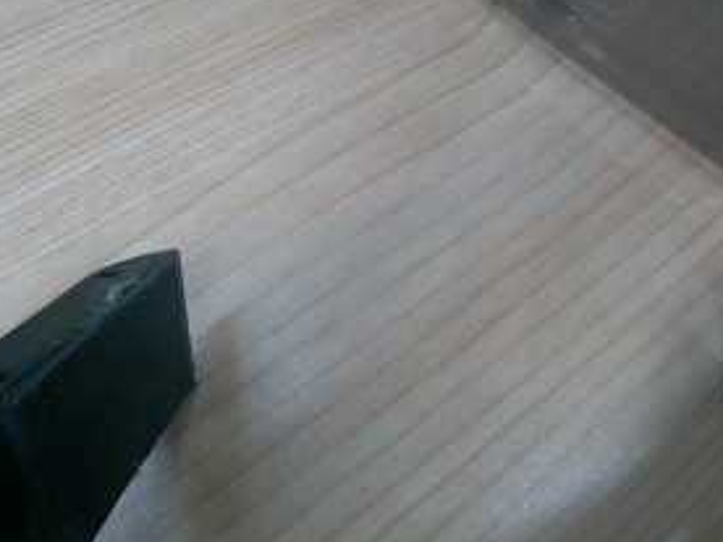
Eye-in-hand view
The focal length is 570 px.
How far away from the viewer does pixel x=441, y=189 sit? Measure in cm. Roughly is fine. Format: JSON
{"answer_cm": 11}

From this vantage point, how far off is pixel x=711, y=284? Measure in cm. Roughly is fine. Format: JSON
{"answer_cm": 10}

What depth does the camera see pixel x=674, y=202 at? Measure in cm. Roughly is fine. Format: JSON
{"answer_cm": 11}

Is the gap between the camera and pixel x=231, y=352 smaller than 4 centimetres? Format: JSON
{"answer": false}

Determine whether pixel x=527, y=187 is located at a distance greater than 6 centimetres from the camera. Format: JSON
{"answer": true}

